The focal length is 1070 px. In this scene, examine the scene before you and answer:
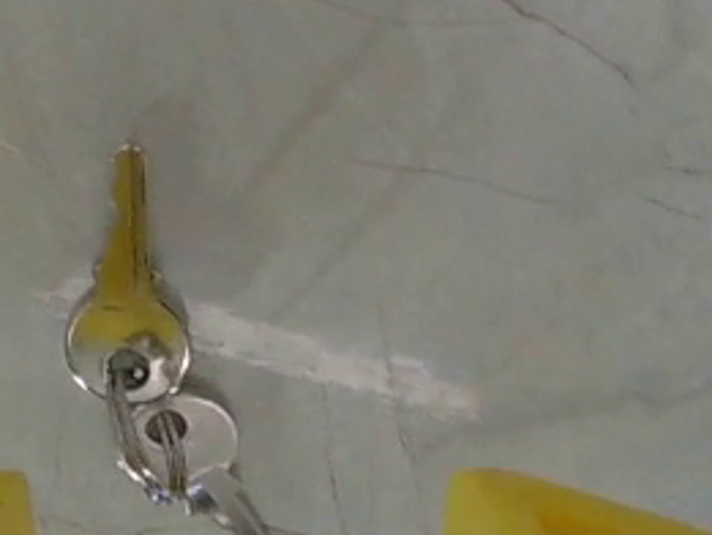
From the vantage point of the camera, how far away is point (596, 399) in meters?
0.138

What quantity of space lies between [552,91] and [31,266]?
0.060m

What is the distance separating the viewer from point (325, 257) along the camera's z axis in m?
0.122

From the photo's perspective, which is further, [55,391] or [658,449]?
[658,449]

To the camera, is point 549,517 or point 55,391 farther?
point 55,391

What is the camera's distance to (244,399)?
0.128 metres

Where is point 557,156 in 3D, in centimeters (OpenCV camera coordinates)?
(2.2, -1.3, 12.2)

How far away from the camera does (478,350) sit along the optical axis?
13.2 centimetres

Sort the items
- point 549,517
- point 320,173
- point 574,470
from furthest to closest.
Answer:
1. point 574,470
2. point 320,173
3. point 549,517

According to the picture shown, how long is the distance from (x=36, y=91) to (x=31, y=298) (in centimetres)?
2.4

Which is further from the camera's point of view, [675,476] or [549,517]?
[675,476]

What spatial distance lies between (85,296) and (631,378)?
0.219 ft

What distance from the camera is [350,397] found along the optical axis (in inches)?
5.16

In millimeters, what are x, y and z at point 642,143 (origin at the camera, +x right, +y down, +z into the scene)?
(32, -14, 124)

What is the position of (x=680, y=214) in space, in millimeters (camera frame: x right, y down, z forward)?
(37, -7, 129)

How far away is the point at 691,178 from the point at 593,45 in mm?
21

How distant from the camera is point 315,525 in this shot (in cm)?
13.8

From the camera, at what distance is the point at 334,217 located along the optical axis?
0.394ft

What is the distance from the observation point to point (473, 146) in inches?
4.71

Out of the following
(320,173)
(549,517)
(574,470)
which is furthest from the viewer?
(574,470)

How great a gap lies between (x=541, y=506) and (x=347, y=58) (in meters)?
0.050

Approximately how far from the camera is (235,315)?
0.123m
